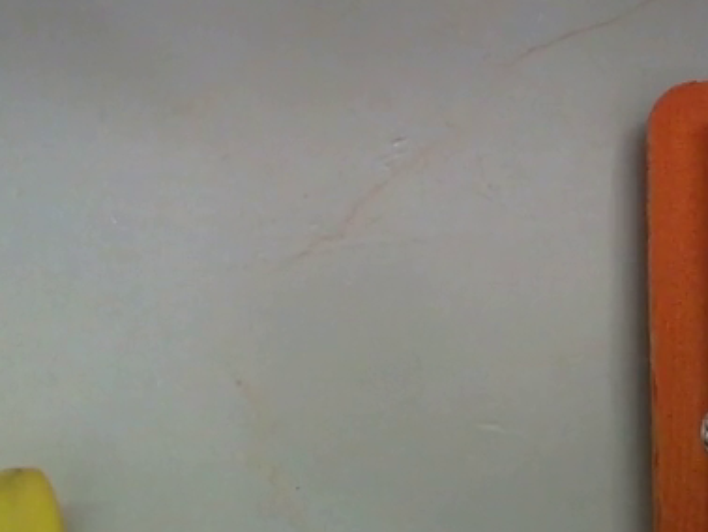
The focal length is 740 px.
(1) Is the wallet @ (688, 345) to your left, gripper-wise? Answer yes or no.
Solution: No
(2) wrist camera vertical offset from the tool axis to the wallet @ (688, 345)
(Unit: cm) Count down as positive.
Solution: -1.1
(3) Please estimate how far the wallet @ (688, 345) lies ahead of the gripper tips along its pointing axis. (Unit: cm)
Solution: 2.0
